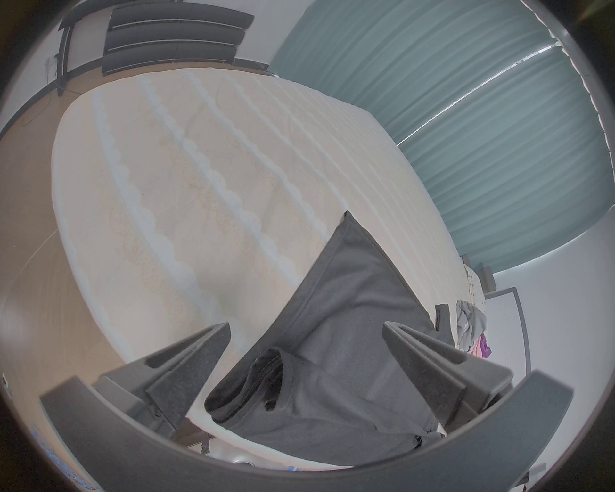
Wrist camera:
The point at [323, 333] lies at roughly 16 cm from the camera.
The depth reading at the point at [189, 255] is 12 cm.
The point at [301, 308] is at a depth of 16 cm.
